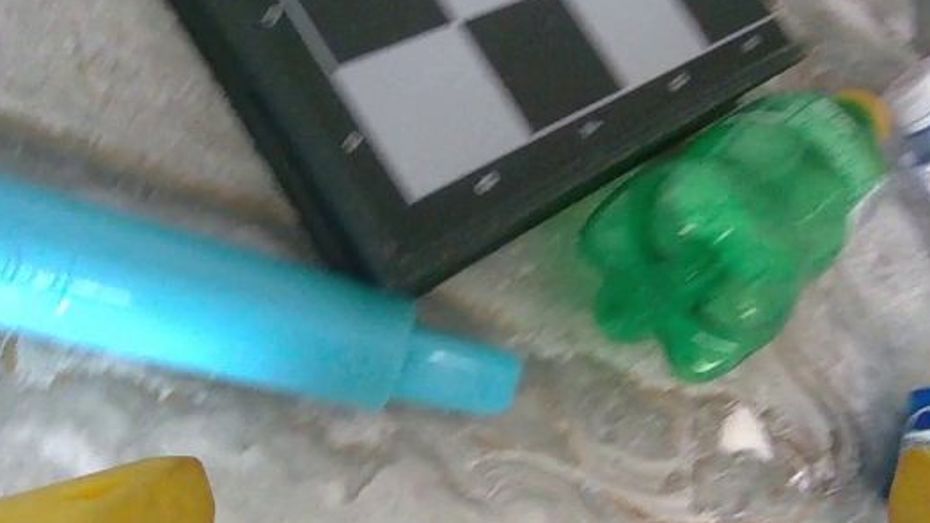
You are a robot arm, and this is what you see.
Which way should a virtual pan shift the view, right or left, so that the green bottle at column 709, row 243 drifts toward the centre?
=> Right.
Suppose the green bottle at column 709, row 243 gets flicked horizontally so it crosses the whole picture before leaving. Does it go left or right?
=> Left.
